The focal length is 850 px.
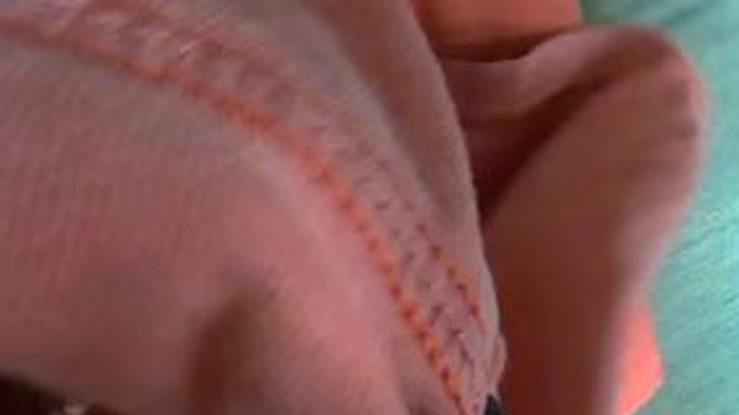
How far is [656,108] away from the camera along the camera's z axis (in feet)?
0.728

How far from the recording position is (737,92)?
0.803 ft

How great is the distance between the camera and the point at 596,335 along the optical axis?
0.766ft

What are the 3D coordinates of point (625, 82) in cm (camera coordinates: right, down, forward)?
(6.8, -3.3, 21.9)

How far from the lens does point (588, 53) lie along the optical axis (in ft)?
0.705

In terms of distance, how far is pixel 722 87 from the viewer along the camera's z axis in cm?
24.4

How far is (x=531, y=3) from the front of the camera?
210 mm

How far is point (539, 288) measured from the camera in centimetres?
23.0

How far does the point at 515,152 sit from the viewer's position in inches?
8.75

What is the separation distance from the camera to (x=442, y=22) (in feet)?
0.686
